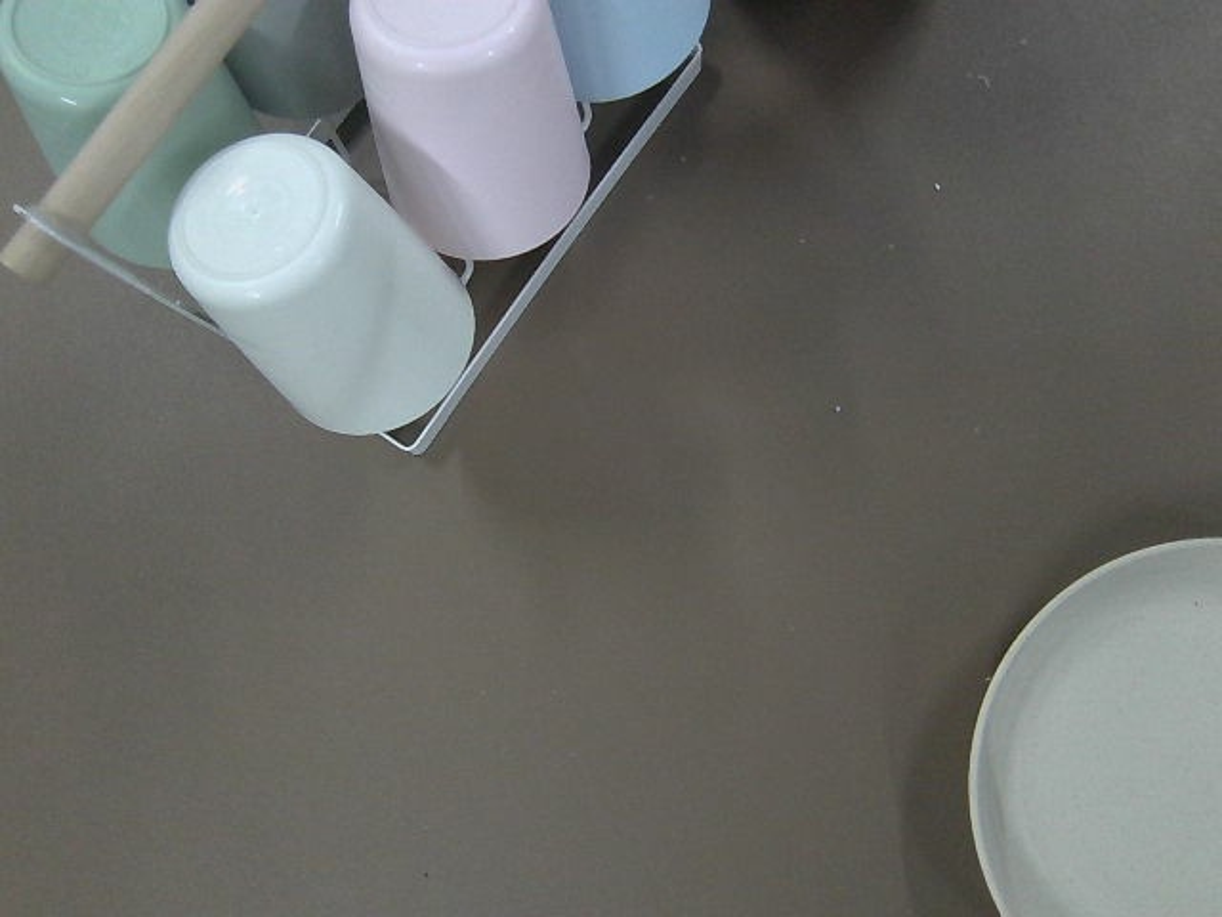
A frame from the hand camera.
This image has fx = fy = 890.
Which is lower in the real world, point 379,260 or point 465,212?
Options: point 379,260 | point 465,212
point 465,212
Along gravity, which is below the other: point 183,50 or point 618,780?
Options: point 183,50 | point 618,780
point 618,780
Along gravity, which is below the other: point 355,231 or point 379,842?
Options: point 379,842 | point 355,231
point 379,842
